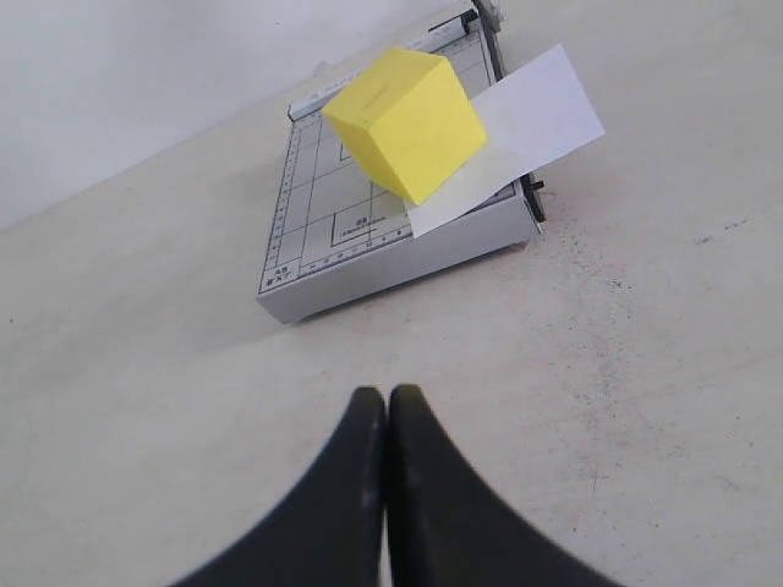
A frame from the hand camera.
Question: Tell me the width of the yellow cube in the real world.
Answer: 7.9 cm

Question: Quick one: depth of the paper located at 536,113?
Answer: Around 35.3 cm.

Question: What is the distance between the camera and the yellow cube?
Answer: Close to 33.2 cm.

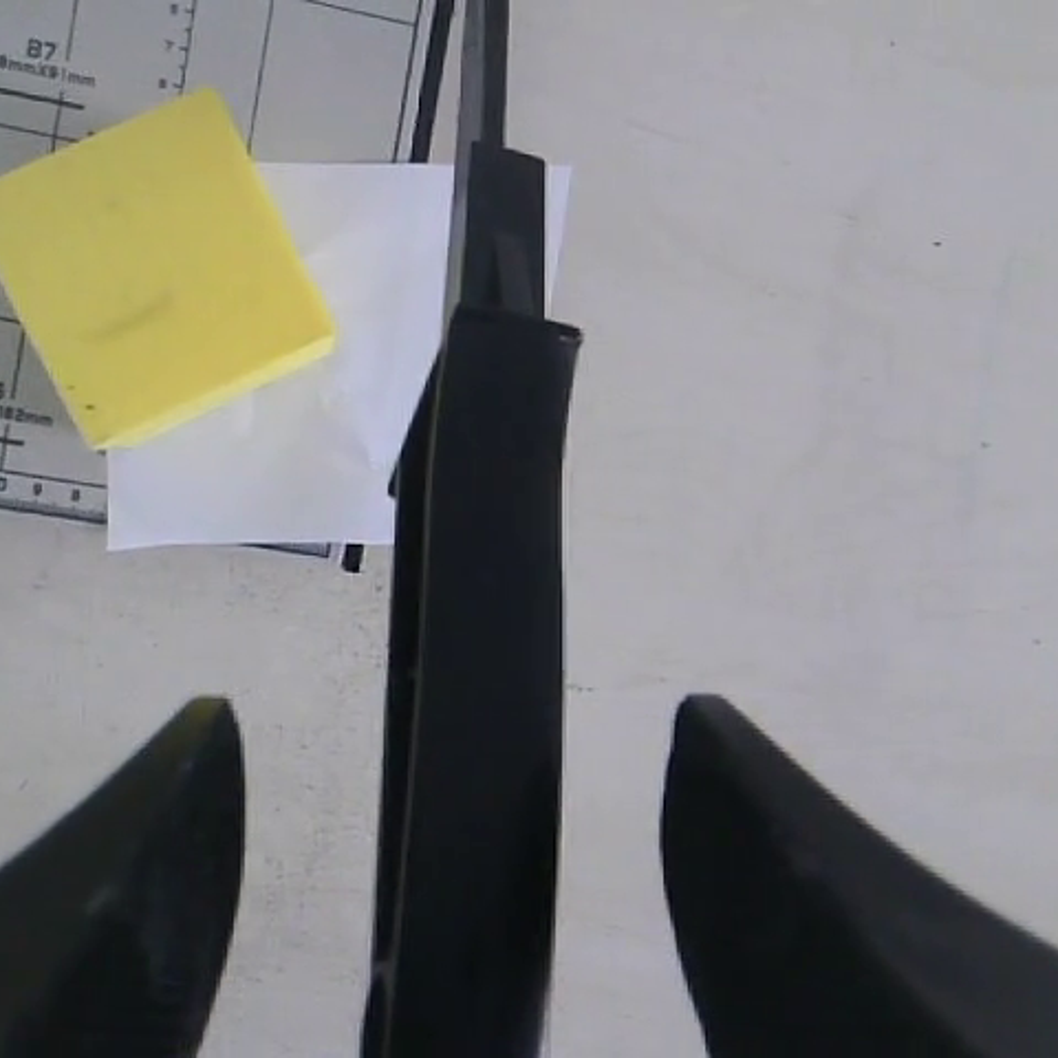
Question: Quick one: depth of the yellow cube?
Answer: Around 23.9 cm.

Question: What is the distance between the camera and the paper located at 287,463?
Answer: Close to 29.9 cm.

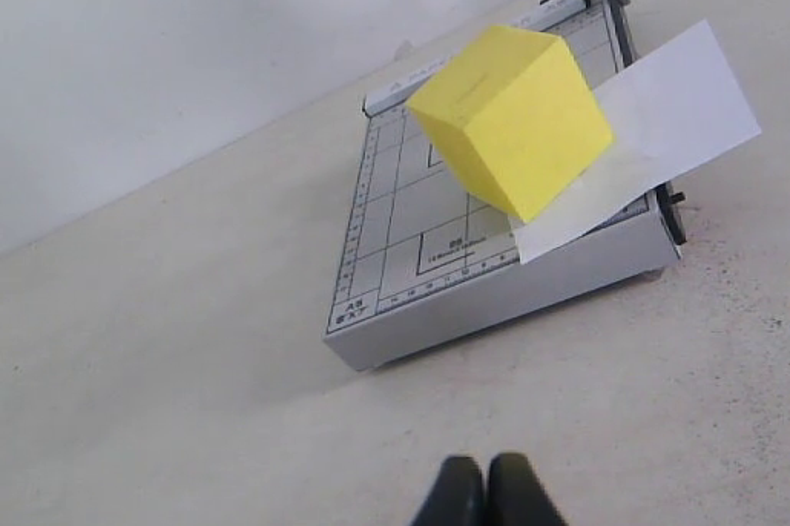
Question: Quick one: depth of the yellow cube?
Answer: Around 33.1 cm.

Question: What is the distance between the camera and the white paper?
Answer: Close to 35.0 cm.

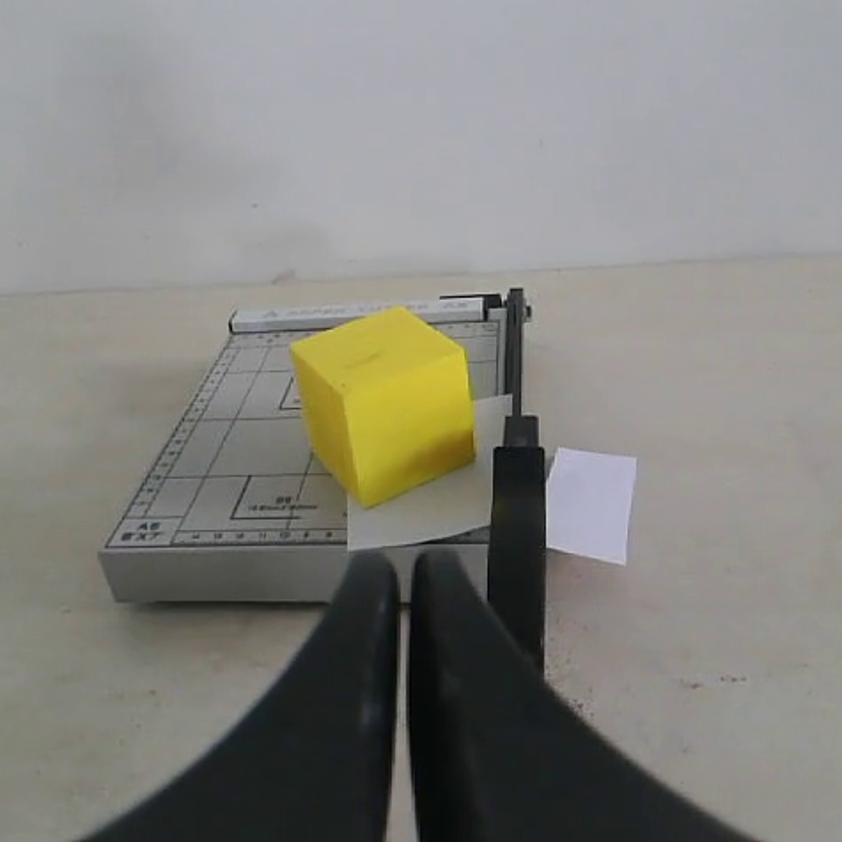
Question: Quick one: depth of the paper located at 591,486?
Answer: Around 38.2 cm.

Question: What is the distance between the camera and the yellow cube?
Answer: Close to 37.0 cm.

